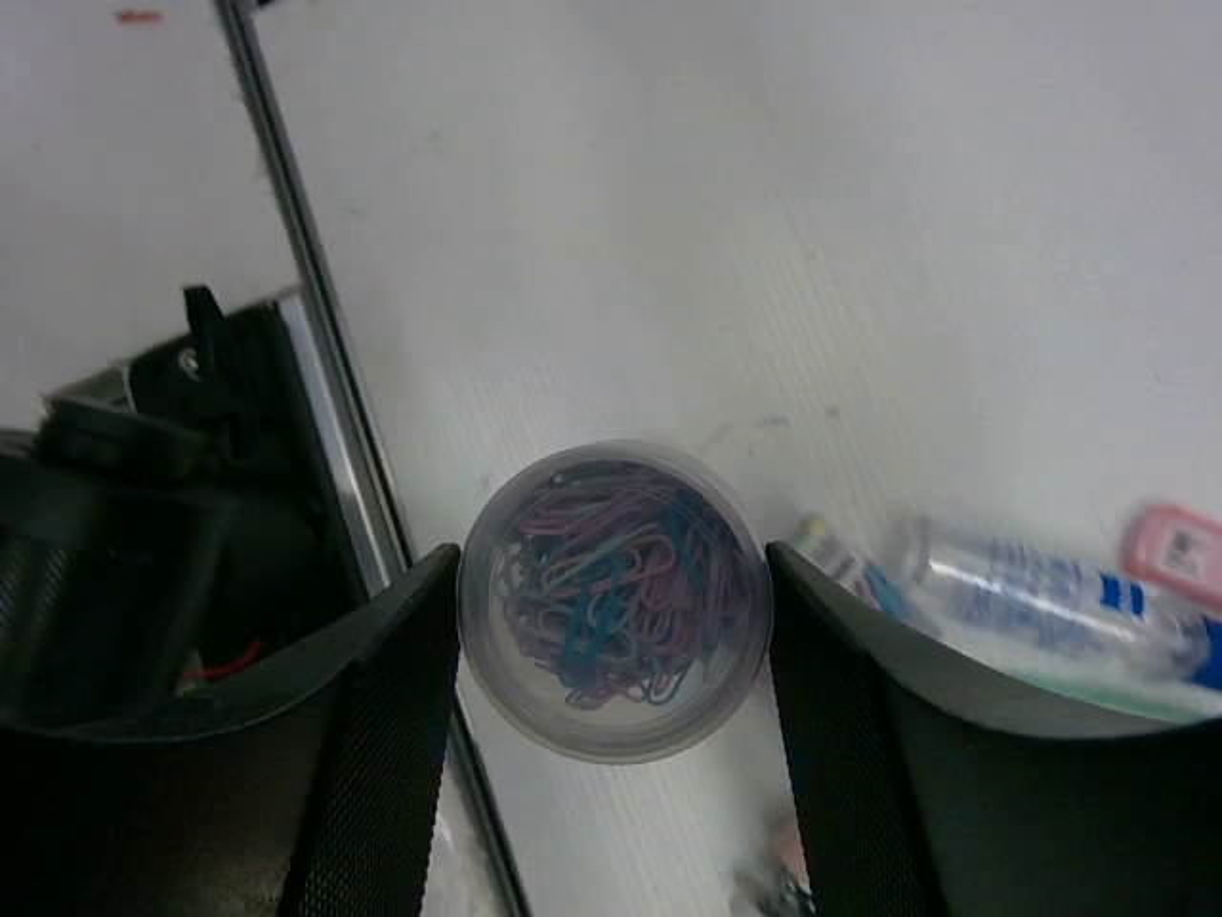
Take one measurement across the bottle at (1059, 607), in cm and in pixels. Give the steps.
Real size: about 3.5 cm
Edge pixels: (1044, 656), (1074, 561)
Apparent size = sqrt((1074 - 1044)^2 + (656 - 561)^2) = 100 px
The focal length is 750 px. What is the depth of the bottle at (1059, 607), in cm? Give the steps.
Depth = focal length * real size / apparent size = 750 * 3.5 / 100 = 26.2 cm
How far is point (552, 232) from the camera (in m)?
0.31
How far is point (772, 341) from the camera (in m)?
0.29
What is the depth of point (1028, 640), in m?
0.26
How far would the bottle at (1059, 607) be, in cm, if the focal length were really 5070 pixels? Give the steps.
Depth = focal length * real size / apparent size = 5070 * 3.5 / 100 = 177.4 cm
